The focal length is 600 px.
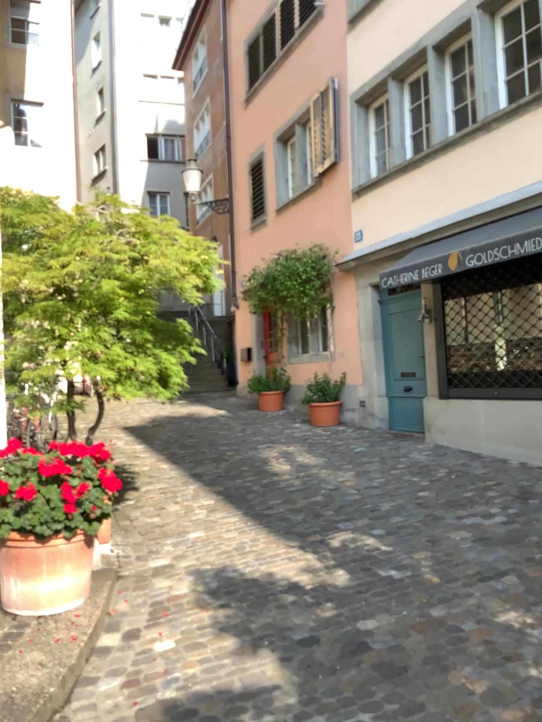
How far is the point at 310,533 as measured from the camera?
4.29 metres

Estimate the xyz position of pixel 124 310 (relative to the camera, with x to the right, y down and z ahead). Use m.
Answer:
(-0.89, -0.29, 3.58)

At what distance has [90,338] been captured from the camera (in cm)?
355

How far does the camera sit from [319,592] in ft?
10.8

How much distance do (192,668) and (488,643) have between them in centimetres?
131

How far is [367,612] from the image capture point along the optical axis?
3.01 meters

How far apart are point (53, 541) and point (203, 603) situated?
863 mm

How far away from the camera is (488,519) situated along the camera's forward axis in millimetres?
4336

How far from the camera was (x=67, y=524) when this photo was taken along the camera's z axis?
2.92 metres

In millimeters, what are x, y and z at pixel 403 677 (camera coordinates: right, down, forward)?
(535, 1294, 2432)

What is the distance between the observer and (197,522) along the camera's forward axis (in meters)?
4.67

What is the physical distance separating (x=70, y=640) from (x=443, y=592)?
1.88 meters

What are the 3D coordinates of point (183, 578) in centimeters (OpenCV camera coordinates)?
(-53, 131, 356)

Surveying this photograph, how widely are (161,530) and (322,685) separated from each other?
7.60 ft

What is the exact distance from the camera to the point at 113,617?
10.1 feet

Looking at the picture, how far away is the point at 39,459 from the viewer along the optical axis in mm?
2947
